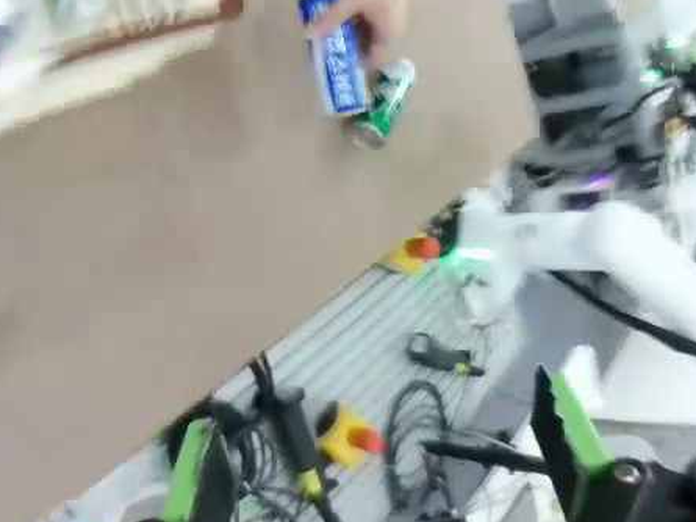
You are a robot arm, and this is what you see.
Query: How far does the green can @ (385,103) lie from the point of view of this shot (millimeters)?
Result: 715 millimeters from the camera.
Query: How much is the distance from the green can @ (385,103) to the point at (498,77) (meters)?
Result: That's roughly 0.404 meters.
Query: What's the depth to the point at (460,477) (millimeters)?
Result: It's about 1099 millimeters away.
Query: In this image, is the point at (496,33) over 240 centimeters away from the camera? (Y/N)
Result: N
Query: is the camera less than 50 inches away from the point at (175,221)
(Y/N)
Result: Y
